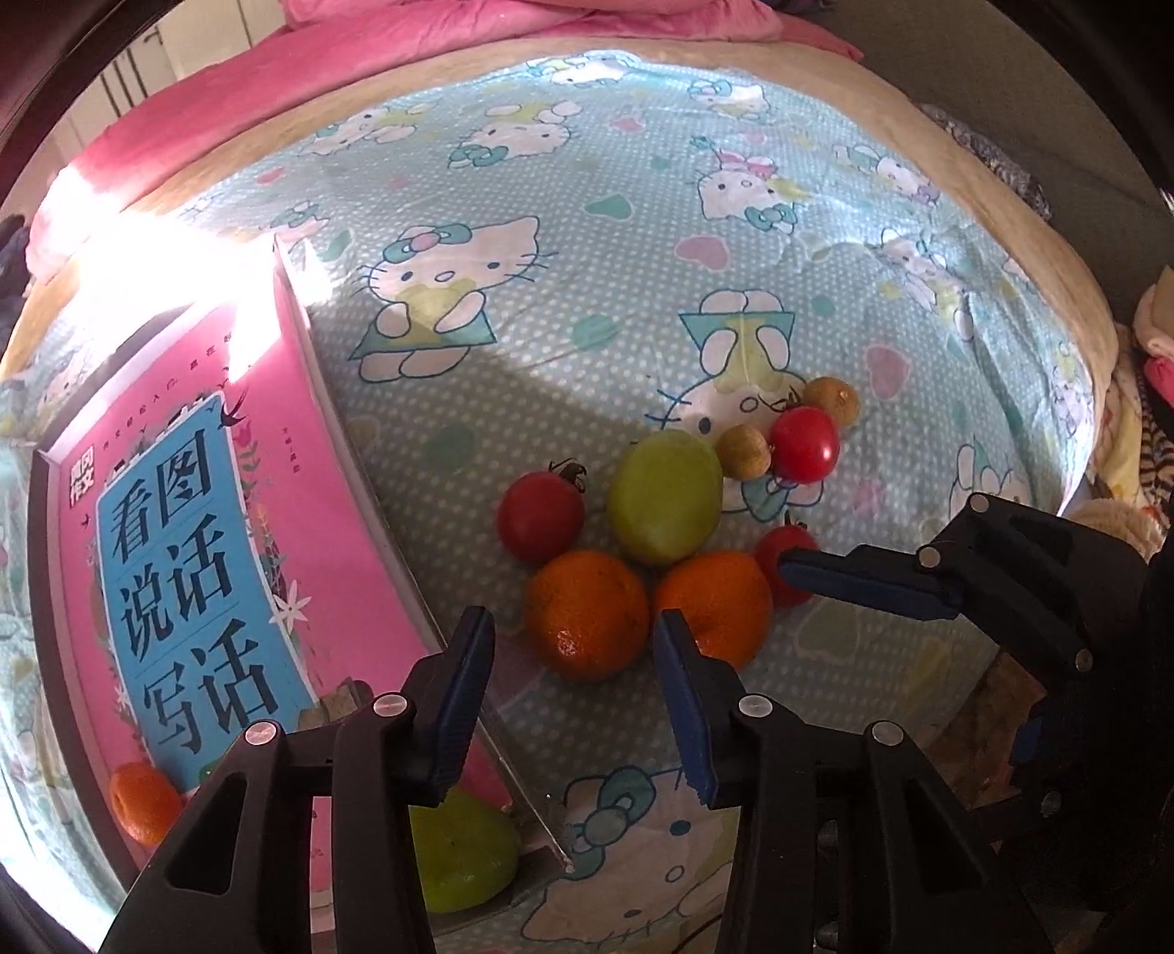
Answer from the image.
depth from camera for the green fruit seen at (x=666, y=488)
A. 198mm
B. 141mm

B

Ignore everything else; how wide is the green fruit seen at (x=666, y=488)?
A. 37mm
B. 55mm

A

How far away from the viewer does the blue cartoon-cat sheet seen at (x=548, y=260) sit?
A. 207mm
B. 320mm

A

